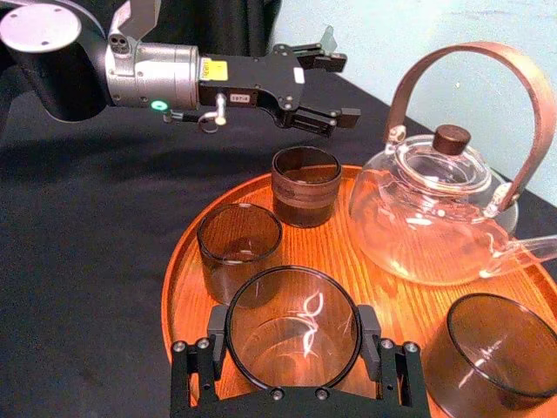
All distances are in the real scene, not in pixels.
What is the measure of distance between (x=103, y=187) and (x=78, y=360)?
0.726 ft

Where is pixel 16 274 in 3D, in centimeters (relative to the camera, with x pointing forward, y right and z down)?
(30.6, -23.8, 5.4)

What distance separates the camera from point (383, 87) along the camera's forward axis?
63.6 centimetres

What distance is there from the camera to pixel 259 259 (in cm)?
24.9

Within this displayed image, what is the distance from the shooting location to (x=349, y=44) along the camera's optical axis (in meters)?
0.692

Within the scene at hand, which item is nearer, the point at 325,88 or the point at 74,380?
the point at 74,380

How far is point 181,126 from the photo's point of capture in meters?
0.533

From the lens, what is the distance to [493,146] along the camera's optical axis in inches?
18.44

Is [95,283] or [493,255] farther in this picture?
[95,283]

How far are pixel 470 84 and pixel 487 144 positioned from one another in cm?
8.7

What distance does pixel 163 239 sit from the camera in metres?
0.345

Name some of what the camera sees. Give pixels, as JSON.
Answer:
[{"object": "glass", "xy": [293, 326]}]

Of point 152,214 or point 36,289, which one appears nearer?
point 36,289

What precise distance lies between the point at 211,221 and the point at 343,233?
14.3 cm

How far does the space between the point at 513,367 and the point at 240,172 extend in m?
0.336

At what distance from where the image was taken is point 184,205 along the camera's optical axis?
1.272ft

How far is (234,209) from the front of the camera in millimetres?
290

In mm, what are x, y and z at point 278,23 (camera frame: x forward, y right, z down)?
(945, -5, -528)
